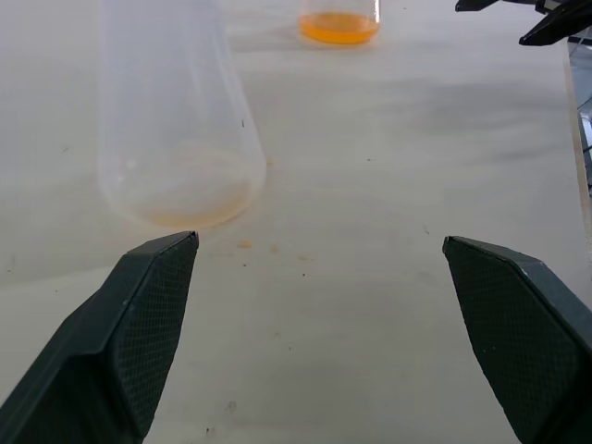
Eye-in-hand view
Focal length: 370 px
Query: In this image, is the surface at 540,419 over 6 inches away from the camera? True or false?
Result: False
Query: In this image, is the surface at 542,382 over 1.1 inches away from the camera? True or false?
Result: True
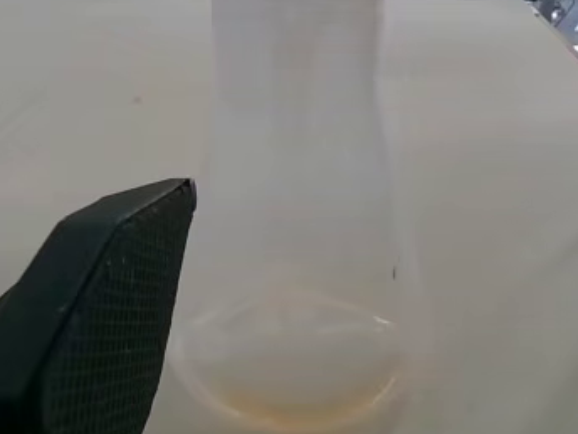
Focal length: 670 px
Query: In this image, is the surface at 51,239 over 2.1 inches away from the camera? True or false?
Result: True
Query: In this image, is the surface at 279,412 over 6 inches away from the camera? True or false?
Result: True
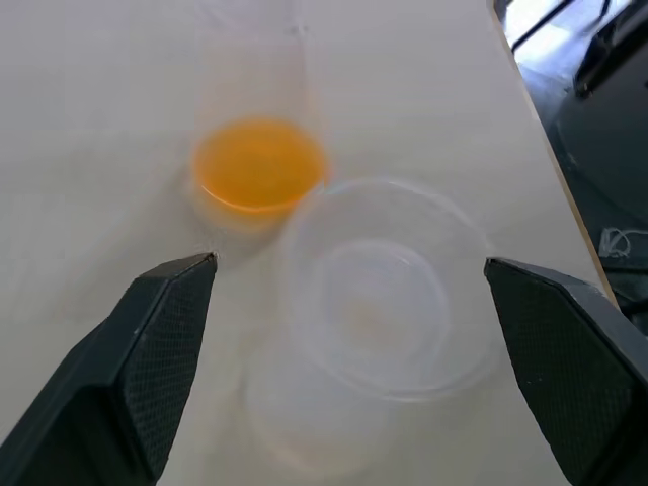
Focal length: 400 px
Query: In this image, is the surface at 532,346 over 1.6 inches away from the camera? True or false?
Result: True
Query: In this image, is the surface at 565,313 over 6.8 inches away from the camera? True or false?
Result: False
